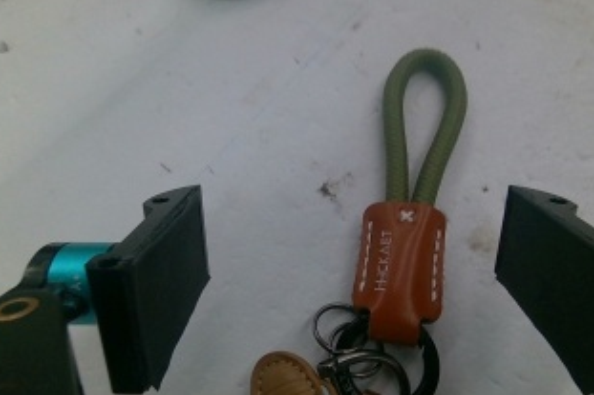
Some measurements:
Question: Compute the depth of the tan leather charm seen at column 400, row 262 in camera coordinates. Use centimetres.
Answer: 11.4 centimetres

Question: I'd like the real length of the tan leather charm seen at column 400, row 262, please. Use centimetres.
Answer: 3.9 centimetres

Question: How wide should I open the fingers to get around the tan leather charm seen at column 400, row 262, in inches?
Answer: 0.9 inches

